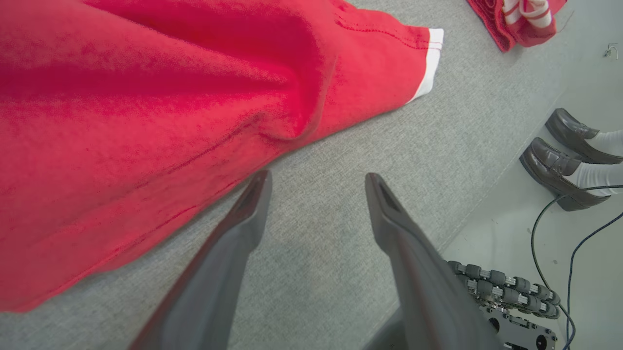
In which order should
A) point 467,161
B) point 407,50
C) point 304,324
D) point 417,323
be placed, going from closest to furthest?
point 417,323 < point 304,324 < point 407,50 < point 467,161

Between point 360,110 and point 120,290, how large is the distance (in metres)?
0.148

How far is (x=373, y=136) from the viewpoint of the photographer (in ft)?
0.497

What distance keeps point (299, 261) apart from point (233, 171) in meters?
0.058

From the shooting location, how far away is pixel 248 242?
7.9cm

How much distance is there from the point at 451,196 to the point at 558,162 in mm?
859

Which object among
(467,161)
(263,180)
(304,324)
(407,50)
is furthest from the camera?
(467,161)

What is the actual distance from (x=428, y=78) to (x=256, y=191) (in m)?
0.139

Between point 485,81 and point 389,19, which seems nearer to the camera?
point 389,19

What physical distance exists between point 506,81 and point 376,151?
0.168 m

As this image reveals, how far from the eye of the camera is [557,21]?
0.276 meters

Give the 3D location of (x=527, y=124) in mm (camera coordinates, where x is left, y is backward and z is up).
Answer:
(-211, -223, 41)

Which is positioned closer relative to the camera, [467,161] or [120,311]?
[120,311]

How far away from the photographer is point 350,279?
136 millimetres

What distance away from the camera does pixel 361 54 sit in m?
0.147

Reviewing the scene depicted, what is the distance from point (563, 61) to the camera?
0.265 meters

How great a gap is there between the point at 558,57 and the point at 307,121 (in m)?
0.342

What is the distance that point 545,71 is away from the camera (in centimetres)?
24.4

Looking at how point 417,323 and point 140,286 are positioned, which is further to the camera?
point 140,286

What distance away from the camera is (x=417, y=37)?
0.164m

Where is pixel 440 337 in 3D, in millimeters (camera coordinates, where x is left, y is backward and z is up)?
(-29, -51, -38)

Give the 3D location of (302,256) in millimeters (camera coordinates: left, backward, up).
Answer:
(4, -126, -48)

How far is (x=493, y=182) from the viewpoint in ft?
0.650
